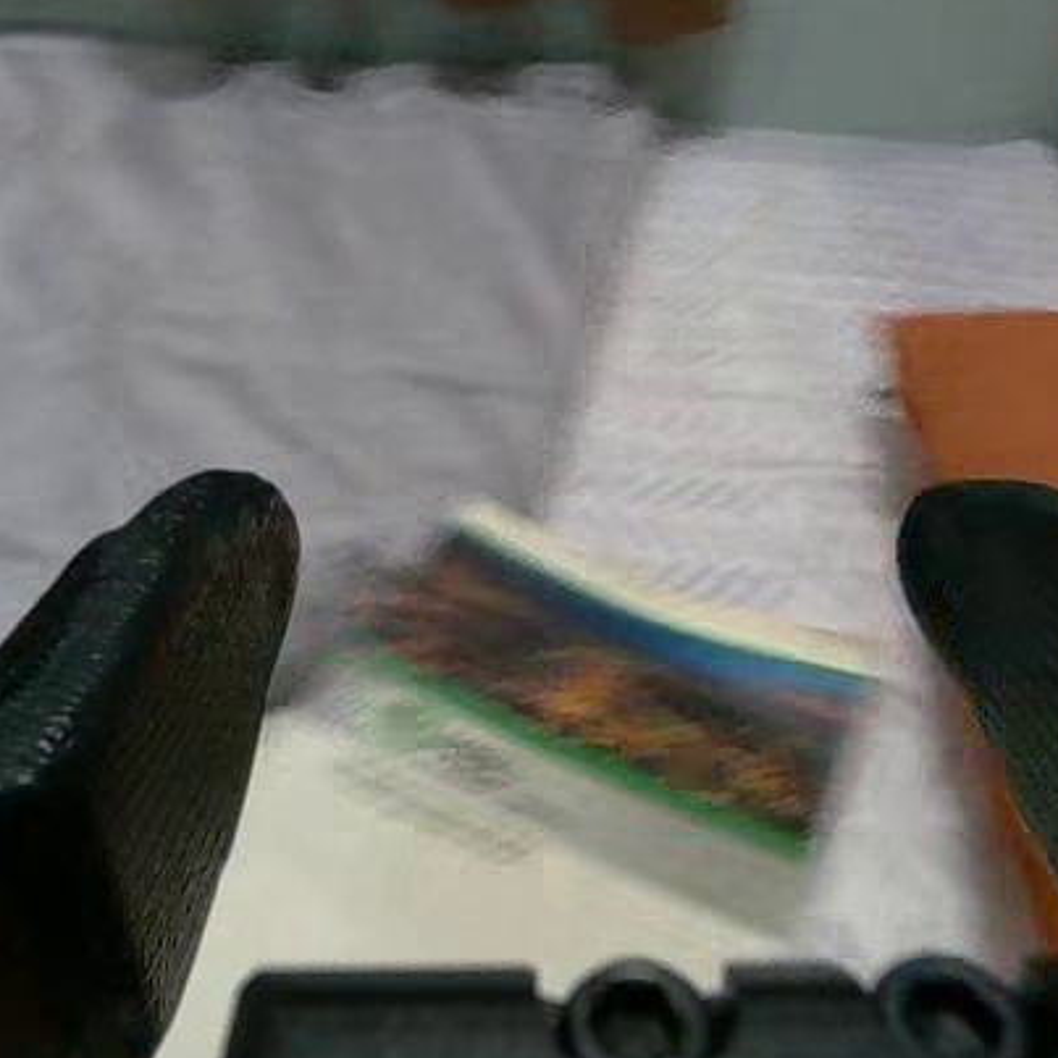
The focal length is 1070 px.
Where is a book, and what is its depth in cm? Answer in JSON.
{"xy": [662, 731], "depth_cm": 42.2}
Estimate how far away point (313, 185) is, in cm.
81.4
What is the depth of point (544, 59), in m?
0.991
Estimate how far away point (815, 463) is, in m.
0.577
